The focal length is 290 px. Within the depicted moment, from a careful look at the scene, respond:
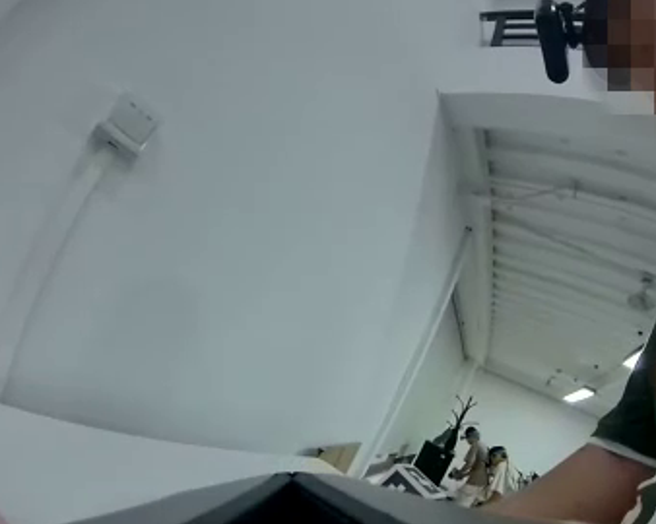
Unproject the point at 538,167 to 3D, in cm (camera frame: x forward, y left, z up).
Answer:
(165.5, -128.2, 62.6)

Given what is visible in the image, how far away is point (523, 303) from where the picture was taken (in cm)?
301.0

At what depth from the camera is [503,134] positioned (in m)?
1.63

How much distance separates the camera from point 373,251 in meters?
1.14

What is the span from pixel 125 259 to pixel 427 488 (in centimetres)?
59.0

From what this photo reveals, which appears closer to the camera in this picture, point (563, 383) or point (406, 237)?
point (406, 237)

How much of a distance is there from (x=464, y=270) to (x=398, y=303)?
1536 mm

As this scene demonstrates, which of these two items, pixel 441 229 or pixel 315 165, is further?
pixel 441 229

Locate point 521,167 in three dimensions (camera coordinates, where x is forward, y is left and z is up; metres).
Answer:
(1.736, -1.209, 0.636)

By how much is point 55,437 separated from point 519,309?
12.922ft

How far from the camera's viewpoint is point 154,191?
1.604 ft

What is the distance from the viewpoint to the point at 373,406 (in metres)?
1.54

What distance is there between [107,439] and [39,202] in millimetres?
411

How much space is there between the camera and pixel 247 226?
0.67m

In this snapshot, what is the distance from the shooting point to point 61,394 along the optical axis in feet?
1.20

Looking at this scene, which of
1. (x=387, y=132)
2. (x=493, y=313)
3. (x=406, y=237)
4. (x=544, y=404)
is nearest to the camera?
(x=387, y=132)

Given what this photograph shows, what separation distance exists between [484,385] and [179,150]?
561.0cm

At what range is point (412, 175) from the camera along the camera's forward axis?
128.7cm

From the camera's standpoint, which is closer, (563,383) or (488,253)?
(488,253)

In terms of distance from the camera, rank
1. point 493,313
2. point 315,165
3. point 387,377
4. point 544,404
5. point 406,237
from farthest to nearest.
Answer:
point 544,404
point 493,313
point 387,377
point 406,237
point 315,165

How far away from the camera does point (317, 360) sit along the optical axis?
984 millimetres

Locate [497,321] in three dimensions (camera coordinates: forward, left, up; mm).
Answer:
(3710, -2331, -715)

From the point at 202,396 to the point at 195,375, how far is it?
7.2 cm
